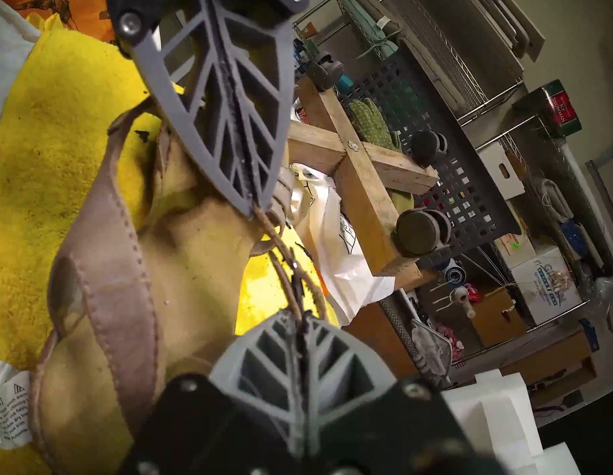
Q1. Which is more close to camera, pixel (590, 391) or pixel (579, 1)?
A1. pixel (579, 1)

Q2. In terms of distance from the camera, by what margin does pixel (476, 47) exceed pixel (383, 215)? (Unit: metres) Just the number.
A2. 1.62

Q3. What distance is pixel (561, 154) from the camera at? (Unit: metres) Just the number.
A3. 1.77

